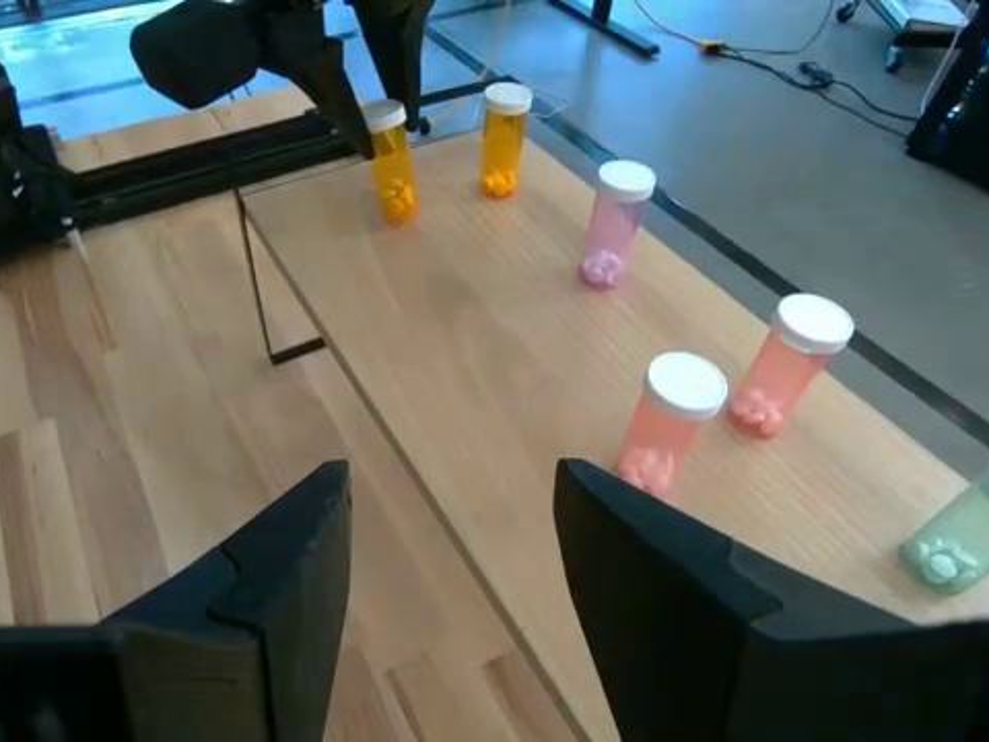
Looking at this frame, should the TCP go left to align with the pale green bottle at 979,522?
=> no
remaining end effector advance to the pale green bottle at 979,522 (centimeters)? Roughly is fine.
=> about 9 cm
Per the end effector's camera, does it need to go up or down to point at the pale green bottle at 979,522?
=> down
